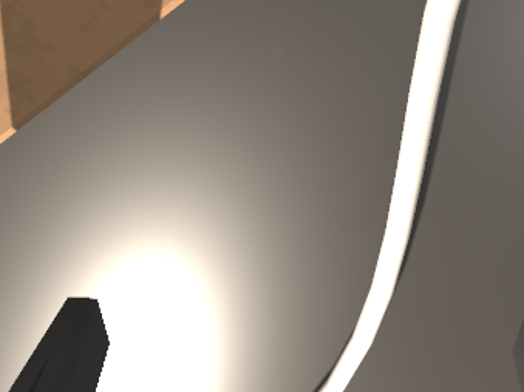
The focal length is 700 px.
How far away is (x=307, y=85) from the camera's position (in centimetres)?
11.0

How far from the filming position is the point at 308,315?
148 millimetres

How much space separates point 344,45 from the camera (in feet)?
0.34

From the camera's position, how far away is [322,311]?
0.480ft

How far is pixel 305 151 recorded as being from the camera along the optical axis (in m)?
0.12

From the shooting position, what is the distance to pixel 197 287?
0.14 m

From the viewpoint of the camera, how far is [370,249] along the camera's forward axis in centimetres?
13.3
